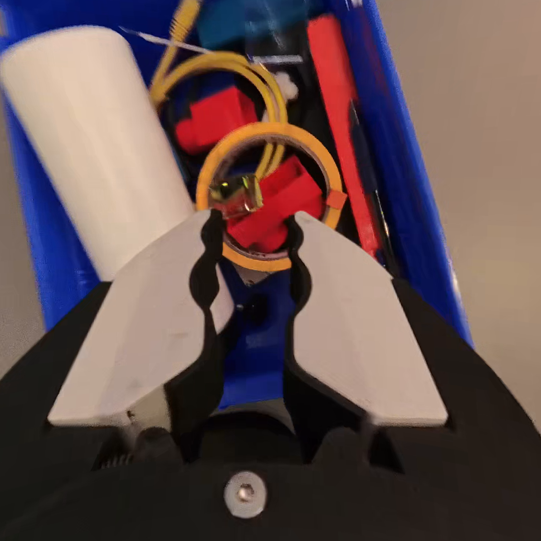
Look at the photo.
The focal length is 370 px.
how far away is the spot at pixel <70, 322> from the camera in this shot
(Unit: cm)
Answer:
around 8 cm
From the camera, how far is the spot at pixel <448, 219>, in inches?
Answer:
around 10 in
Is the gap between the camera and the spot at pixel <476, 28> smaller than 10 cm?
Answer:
no
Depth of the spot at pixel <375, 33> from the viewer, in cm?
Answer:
around 16 cm
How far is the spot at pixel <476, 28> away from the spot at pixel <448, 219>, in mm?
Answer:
around 128 mm
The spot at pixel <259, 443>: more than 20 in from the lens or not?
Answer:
no
